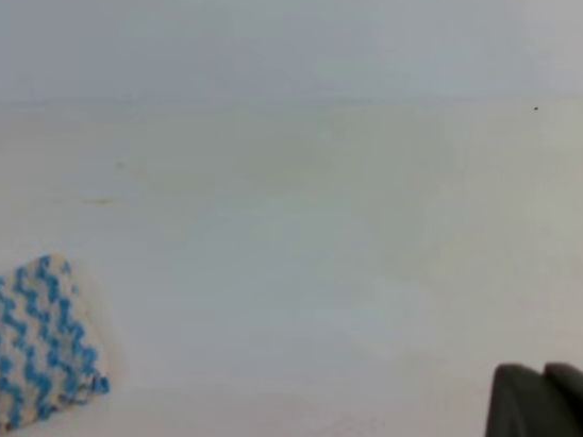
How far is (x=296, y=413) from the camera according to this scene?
31.7 centimetres

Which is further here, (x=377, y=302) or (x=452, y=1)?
(x=452, y=1)

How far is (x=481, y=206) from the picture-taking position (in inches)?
18.51

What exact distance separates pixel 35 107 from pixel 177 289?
0.277 metres

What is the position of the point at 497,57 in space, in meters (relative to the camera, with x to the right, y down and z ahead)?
(0.179, -0.140, 0.582)

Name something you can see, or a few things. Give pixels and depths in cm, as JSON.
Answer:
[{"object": "rag", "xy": [12, 353], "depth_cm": 33.4}]

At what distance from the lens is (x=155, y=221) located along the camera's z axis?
1.439 feet

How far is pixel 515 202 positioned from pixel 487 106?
0.152m

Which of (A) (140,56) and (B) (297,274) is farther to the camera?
(A) (140,56)

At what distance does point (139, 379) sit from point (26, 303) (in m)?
0.087

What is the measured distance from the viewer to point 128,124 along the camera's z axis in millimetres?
547

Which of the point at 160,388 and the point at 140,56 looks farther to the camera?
the point at 140,56

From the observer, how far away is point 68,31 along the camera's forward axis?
21.69 inches

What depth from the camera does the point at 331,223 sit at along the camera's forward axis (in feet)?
1.461

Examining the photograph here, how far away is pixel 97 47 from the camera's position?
56.0 centimetres

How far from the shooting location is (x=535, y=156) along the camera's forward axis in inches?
20.87

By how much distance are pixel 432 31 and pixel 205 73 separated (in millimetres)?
198

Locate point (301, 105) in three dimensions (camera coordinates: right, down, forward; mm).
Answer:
(9, -101, 588)
